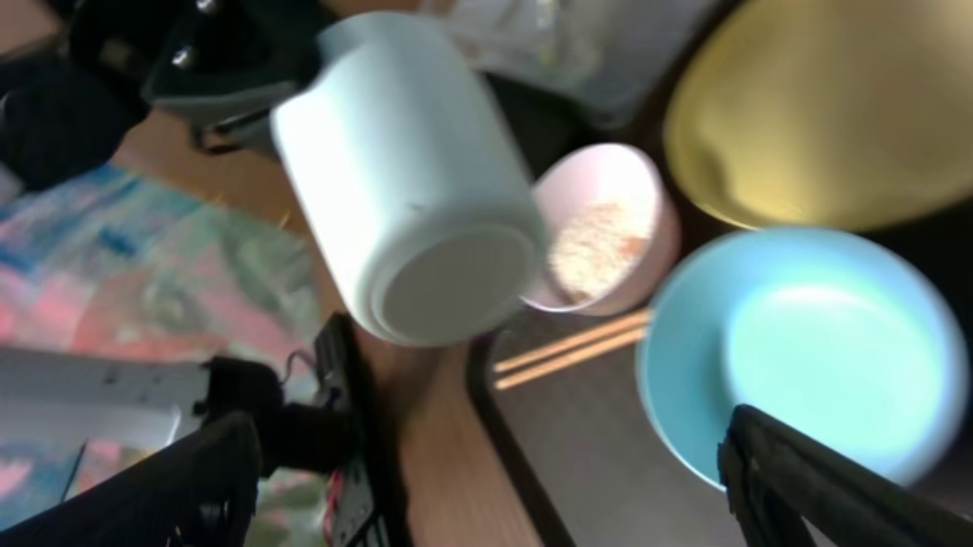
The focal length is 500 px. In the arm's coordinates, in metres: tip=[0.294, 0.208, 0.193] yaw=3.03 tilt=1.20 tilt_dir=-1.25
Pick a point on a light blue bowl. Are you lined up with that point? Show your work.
Light blue bowl: at (801, 328)
Where the gripper would land if lowered vertically: (830, 532)
Offset right in the picture ≈ 0.018 m, ignoring height (the point only appears left of the landing spot because of the viewpoint)
Offset up in the picture ≈ 0.089 m
Picture right, in the arm's axes = (cos(yaw), sin(yaw)) = (cos(3.03), sin(3.03)) = (-0.994, 0.111)
Picture up, in the arm's axes = (-sin(yaw), cos(yaw)) = (-0.111, -0.994)
Move = offset right × picture right + offset up × picture up = 0.018 × (-0.994, 0.111) + 0.089 × (-0.111, -0.994) = (-0.028, -0.086) m
Target = tip + move = (0.294, 0.208) + (-0.028, -0.086) = (0.266, 0.122) m
Length of the move = √((-0.028)² + (-0.086)²) = 0.090 m
Lined up (within 0.02 m)? 0.090 ≥ 0.02, so no
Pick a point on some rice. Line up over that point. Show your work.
Rice: at (602, 237)
Where the gripper would land if lowered vertically: (830, 532)
Offset right in the picture ≈ -0.075 m
Offset up in the picture ≈ 0.190 m
Picture right, in the arm's axes = (cos(yaw), sin(yaw)) = (cos(3.03), sin(3.03)) = (-0.994, 0.111)
Picture up, in the arm's axes = (-sin(yaw), cos(yaw)) = (-0.111, -0.994)
Move = offset right × picture right + offset up × picture up = -0.075 × (-0.994, 0.111) + 0.190 × (-0.111, -0.994) = (0.053, -0.197) m
Target = tip + move = (0.294, 0.208) + (0.053, -0.197) = (0.347, 0.011) m
Length of the move = √(0.053² + (-0.197)²) = 0.204 m
Lined up before moving (within 0.02 m)? 0.204 ≥ 0.02, so no
